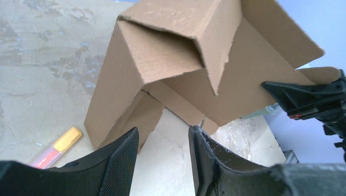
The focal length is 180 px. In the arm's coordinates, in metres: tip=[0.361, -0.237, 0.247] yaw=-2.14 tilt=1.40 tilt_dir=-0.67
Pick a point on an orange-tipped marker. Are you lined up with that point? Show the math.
Orange-tipped marker: pixel (61, 146)
Where the gripper would land if it went straight down: (103, 166)
Gap right in the picture: about -0.075 m
Gap up in the picture: about 0.021 m
Picture right, in the arm's axes = (cos(yaw), sin(yaw)) = (cos(-2.14), sin(-2.14)) = (-0.539, -0.842)
Picture up, in the arm's axes = (-sin(yaw), cos(yaw)) = (0.842, -0.539)
Move = gap right * picture right + gap up * picture up = -0.075 * (-0.539, -0.842) + 0.021 * (0.842, -0.539) = (0.058, 0.052) m
Target = tip + move = (0.361, -0.237) + (0.058, 0.052) = (0.419, -0.185) m
Length of the move = sqrt(0.058^2 + 0.052^2) = 0.078 m
Lined up (within 0.02 m)? 0.078 >= 0.02, so no
